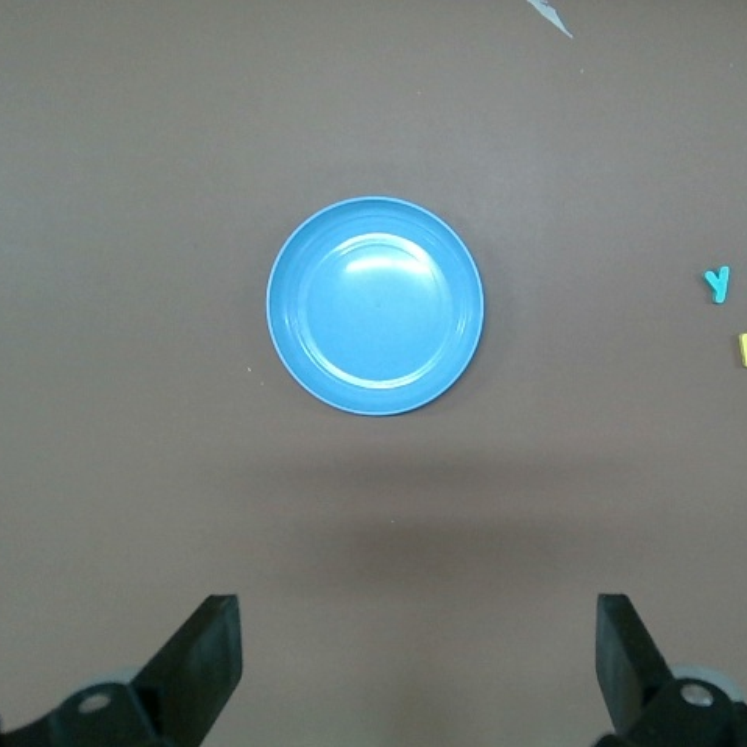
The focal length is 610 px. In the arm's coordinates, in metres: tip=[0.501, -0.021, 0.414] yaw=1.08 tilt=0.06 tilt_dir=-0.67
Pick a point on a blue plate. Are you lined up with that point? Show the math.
Blue plate: at (376, 303)
Spot straight below the gripper: (452, 385)
Error right in the image ≈ -0.070 m
Error up in the image ≈ 0.075 m
Image right, in the arm's axes = (cos(yaw), sin(yaw)) = (cos(1.08), sin(1.08)) = (0.471, 0.882)
Image up, in the arm's axes = (-sin(yaw), cos(yaw)) = (-0.882, 0.471)
Move = error right × image right + error up × image up = -0.070 × (0.471, 0.882) + 0.075 × (-0.882, 0.471) = (-0.099, -0.026) m
Goal = tip + move = (0.501, -0.021) + (-0.099, -0.026) = (0.402, -0.047) m
Distance to move = √((-0.099)² + (-0.026)²) = 0.102 m
Lined up (within 0.02 m)? 0.102 ≥ 0.02, so no
